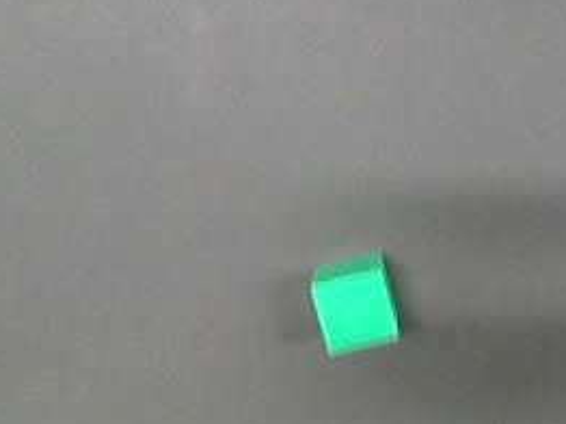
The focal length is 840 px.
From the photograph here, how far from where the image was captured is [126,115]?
0.424 m

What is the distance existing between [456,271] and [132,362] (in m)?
0.175

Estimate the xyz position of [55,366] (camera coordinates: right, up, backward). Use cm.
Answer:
(-11.7, -8.0, -45.2)

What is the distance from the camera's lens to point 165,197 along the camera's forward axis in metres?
0.431

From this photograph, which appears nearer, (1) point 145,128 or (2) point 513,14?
(2) point 513,14

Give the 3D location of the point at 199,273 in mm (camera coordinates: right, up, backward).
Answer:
(-41, -31, -436)

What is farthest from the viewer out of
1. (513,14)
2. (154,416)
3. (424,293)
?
(154,416)

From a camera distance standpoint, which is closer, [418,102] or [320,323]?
[418,102]

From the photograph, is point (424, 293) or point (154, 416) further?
point (154, 416)

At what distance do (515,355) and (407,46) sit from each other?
0.547ft

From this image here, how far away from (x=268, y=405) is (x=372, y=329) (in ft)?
0.268

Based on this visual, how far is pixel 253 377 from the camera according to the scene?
44.2 centimetres

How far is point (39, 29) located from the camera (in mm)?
419

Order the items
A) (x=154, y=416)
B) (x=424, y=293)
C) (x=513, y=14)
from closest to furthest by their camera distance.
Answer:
(x=513, y=14) < (x=424, y=293) < (x=154, y=416)

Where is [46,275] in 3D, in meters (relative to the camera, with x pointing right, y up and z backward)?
(-0.119, -0.032, -0.443)

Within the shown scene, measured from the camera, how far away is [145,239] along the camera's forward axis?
0.435m

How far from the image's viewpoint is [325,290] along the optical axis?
398 millimetres

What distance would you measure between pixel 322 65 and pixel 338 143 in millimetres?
39

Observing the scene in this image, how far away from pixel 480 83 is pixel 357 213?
88mm

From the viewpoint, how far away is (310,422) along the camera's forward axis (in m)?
0.443

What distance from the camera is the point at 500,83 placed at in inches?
15.73

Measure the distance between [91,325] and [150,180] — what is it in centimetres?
8.3

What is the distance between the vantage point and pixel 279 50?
41.0cm
